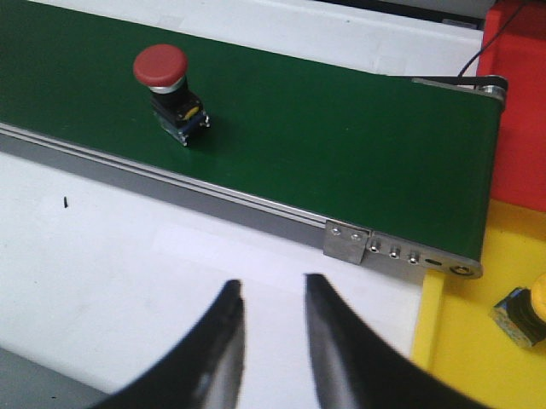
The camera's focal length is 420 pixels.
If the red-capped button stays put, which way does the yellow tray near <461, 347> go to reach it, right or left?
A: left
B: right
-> A
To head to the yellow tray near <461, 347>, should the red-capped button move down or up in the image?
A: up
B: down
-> B
